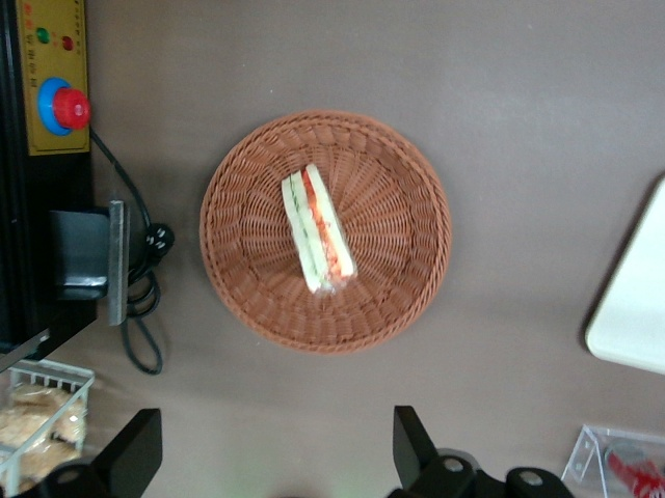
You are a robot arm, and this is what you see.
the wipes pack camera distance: Wipes pack not visible.
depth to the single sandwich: 42.4 cm.
